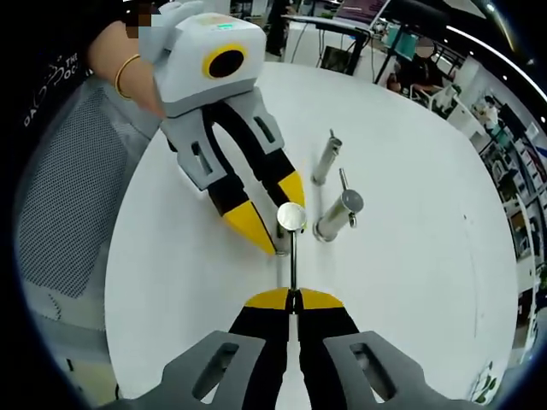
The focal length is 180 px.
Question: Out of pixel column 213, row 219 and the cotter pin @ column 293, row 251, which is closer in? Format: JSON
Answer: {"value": "cotter pin @ column 293, row 251"}

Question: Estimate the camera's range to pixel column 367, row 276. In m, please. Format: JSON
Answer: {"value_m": 0.164}

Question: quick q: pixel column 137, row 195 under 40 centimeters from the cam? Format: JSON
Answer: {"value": true}

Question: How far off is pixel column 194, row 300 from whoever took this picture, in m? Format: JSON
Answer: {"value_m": 0.133}

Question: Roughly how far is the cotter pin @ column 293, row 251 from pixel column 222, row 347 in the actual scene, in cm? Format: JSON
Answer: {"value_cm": 8.7}

